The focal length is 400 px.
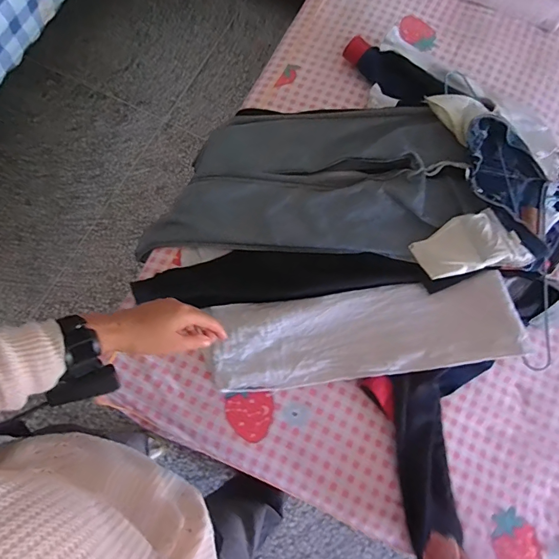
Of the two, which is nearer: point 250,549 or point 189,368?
point 250,549

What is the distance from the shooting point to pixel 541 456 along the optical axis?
0.876m

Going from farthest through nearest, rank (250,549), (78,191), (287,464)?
1. (78,191)
2. (287,464)
3. (250,549)

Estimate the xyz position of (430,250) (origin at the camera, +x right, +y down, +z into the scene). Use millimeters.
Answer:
(331, -64, 883)

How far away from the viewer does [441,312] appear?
0.884m

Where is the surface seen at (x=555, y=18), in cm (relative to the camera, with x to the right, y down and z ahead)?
(84.1, -79.6, 123.2)

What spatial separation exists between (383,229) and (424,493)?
552mm

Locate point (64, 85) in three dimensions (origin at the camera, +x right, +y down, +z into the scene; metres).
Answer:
(-0.920, -0.828, 1.725)

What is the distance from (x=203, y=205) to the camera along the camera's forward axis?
3.209 feet

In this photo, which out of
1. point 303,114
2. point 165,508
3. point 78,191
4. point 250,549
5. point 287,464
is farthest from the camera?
point 78,191

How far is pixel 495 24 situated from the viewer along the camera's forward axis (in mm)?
1263

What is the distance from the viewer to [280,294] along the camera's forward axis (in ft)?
2.987

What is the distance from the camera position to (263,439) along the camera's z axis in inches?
33.12

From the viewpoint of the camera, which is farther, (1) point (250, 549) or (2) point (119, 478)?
(1) point (250, 549)

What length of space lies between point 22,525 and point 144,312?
0.899ft

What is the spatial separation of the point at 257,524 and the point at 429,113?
1.004m

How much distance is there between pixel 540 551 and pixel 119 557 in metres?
0.924

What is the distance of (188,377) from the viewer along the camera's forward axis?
88.2 centimetres

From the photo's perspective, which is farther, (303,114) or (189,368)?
(303,114)

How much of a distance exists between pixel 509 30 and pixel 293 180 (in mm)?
916

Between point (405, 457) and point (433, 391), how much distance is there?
0.147 m

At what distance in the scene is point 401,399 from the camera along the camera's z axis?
0.848 m

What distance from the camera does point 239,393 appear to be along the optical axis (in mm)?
874
